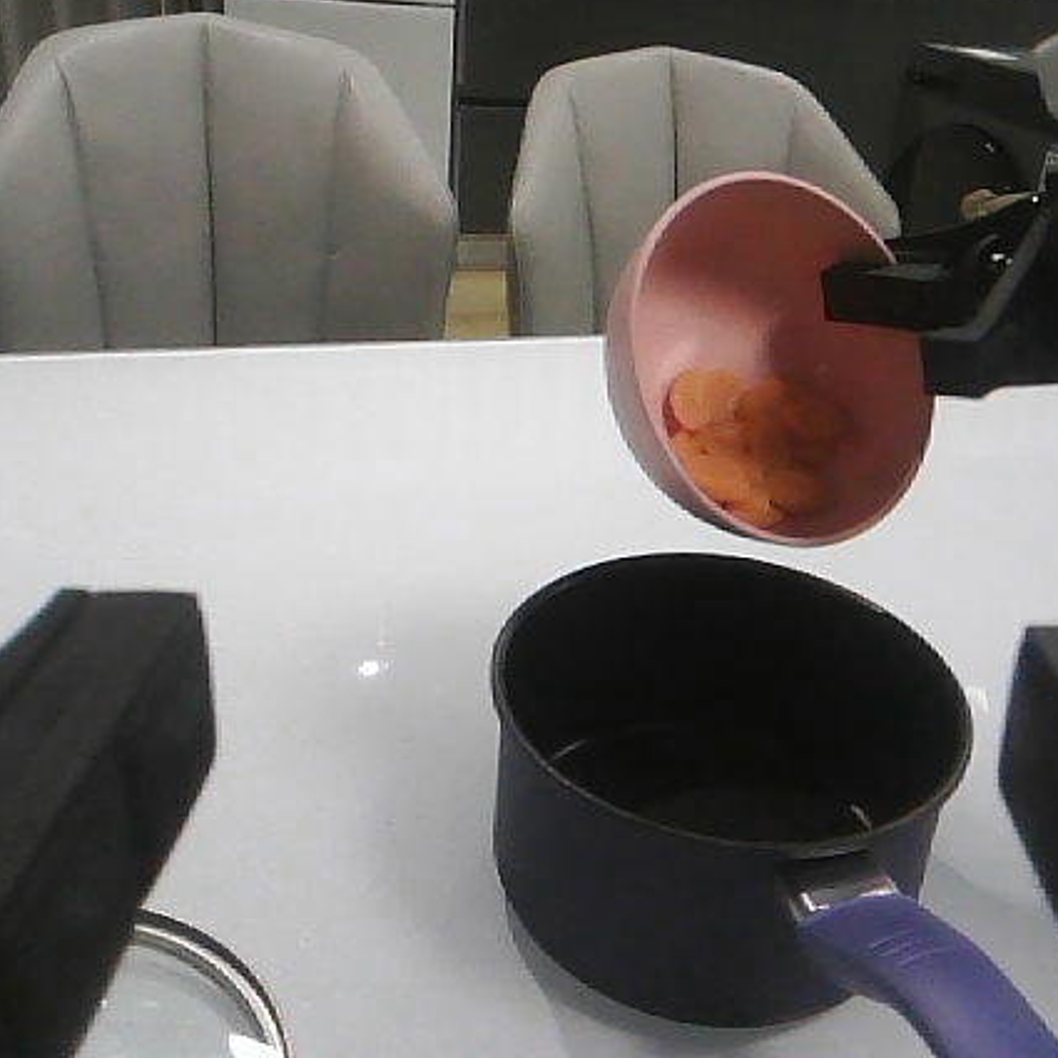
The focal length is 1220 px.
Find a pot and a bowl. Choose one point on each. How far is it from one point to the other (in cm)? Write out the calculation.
Pot: at (733, 745), depth ~ 52.5 cm
Bowl: at (718, 292), depth ~ 47.0 cm
Offset across the image ~ 19.0 cm
Depth offset = 52.5 - 47.0 = 5.5 cm
Total distance = sqrt(offset across the image**2 + depth offset**2) = sqrt(19.0**2 + 5.5**2) = 19.8 cm
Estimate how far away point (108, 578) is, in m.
0.616
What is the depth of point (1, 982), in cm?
6.5
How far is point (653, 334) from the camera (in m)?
0.453
